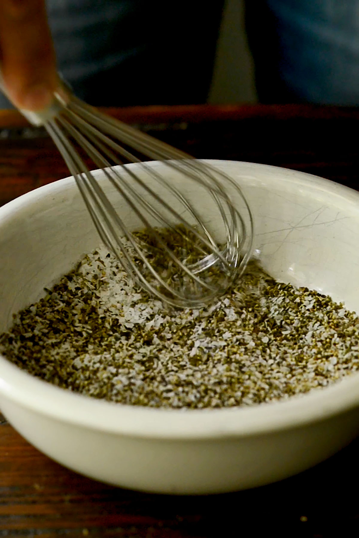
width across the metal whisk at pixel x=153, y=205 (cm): 6.4
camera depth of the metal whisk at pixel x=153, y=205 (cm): 47.3
